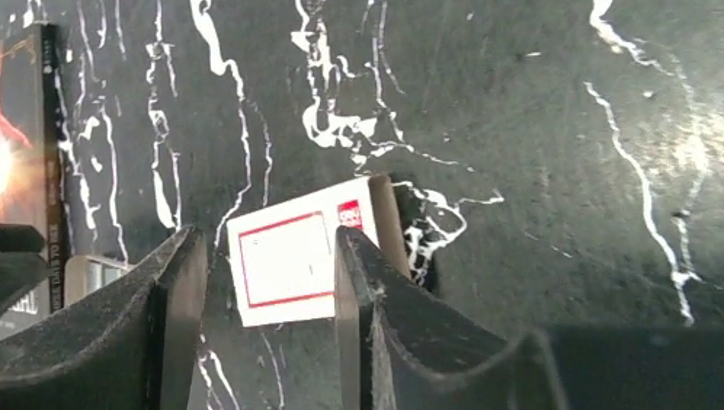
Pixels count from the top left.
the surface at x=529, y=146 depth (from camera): 0.165 m.
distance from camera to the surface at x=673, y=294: 0.146 m.
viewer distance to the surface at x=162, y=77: 0.270 m.
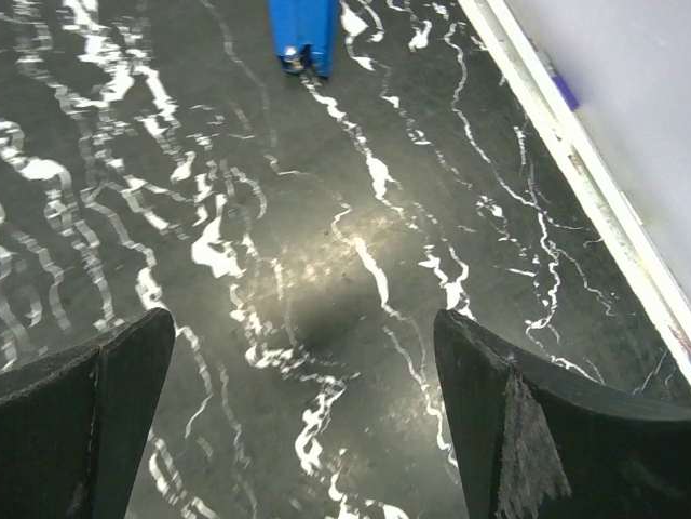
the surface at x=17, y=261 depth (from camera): 0.319 m.
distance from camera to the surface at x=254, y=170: 0.325 m.
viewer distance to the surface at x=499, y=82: 0.330 m.
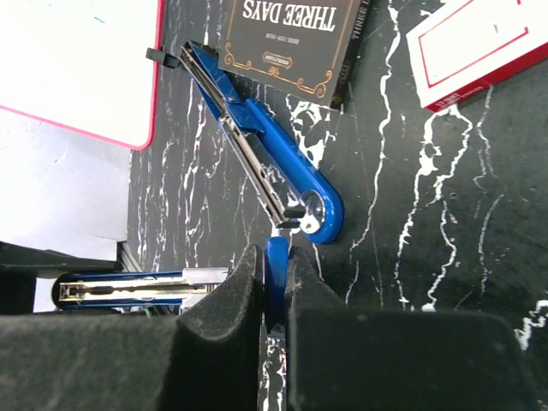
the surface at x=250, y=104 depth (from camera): 0.310 m.
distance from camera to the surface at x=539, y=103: 0.131 m.
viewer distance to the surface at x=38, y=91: 0.528 m.
